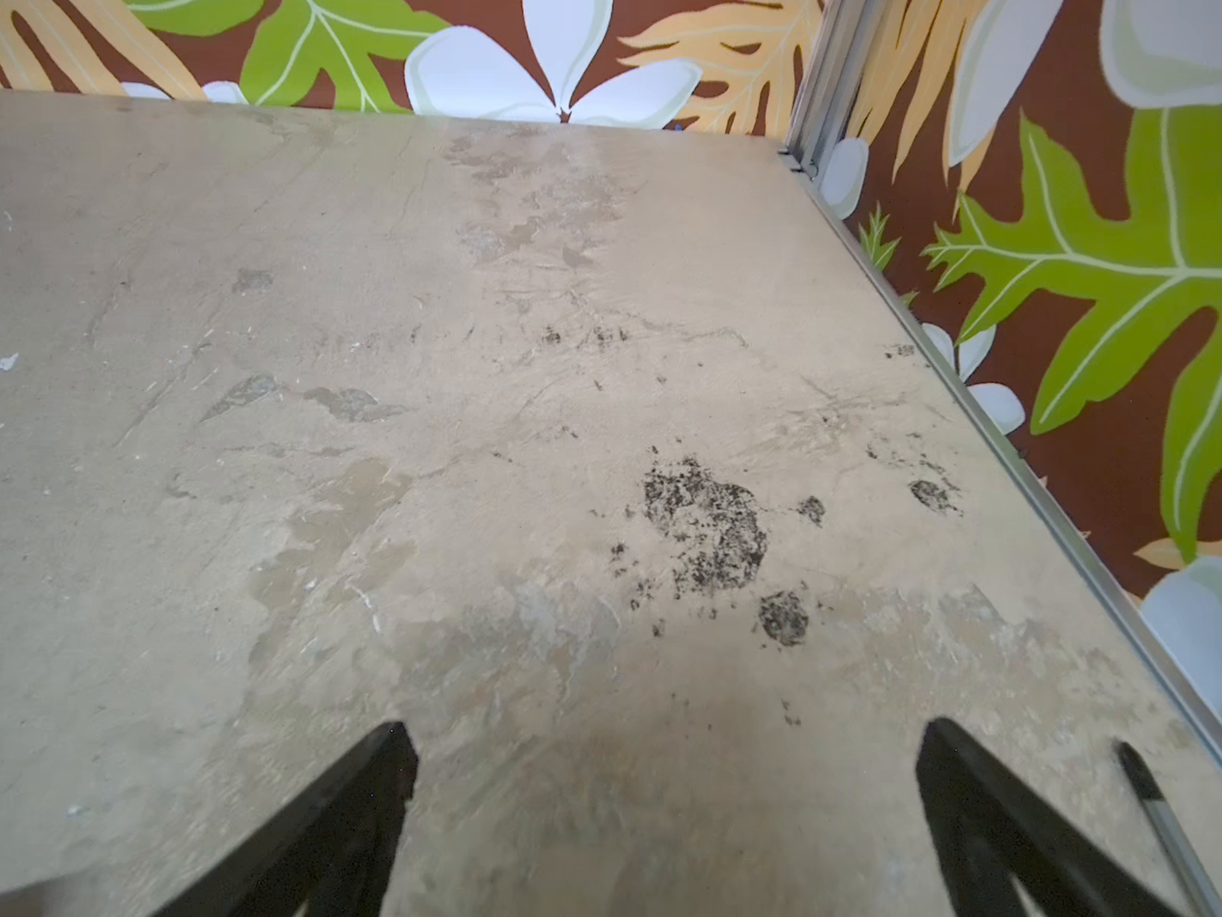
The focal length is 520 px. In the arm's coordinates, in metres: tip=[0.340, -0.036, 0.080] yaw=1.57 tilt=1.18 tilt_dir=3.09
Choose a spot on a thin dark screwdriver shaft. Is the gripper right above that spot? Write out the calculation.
Thin dark screwdriver shaft: pixel (1159, 826)
Where the gripper would land: (629, 812)
Offset right in the picture ≈ 0.169 m
Offset up in the picture ≈ 0.001 m
Picture right, in the arm's axes = (cos(yaw), sin(yaw)) = (cos(1.57), sin(1.57)) = (0.001, 1.000)
Picture up, in the arm's axes = (-sin(yaw), cos(yaw)) = (-1.000, 0.001)
Move = offset right · picture right + offset up · picture up = 0.169 · (0.001, 1.000) + 0.001 · (-1.000, 0.001) = (-0.001, 0.169) m
Goal = tip + move = (0.340, -0.036) + (-0.001, 0.169) = (0.339, 0.133) m
Distance to move = √((-0.001)² + 0.169²) = 0.169 m
Lined up (within 0.02 m)? 0.169 ≥ 0.02, so no
